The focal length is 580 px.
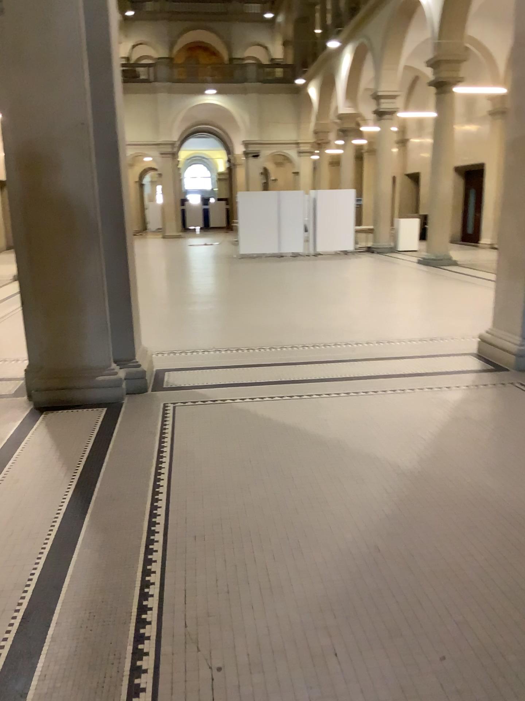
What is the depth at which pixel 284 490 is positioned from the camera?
3.20 metres

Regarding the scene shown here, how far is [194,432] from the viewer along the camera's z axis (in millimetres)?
4031

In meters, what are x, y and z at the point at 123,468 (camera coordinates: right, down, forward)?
(-0.84, 0.76, 3.50)

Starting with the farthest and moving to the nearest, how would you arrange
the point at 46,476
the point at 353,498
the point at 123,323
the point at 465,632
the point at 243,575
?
1. the point at 123,323
2. the point at 46,476
3. the point at 353,498
4. the point at 243,575
5. the point at 465,632

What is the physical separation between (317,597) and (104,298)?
321 cm

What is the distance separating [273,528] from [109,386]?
95.7 inches

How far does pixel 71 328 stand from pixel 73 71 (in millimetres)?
1939

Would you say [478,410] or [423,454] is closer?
[423,454]

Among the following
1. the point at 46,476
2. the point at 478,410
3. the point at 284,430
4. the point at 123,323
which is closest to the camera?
the point at 46,476

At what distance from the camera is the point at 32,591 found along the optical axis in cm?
237

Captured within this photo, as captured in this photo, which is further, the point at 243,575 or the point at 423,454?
the point at 423,454

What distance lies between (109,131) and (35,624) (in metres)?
3.67

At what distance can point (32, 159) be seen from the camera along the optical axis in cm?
434

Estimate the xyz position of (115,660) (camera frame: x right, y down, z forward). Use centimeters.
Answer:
(-51, 110, 201)

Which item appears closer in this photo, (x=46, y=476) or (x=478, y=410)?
(x=46, y=476)

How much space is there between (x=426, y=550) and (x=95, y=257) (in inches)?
132

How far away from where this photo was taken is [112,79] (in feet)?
15.0

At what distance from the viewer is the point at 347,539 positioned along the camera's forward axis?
2.71 meters

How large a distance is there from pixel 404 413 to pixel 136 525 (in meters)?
2.24

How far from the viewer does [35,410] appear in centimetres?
448

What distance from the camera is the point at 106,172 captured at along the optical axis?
182 inches

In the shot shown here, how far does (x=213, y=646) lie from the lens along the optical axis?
2074mm

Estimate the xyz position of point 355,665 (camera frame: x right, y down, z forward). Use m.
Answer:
(0.32, 1.10, 1.97)
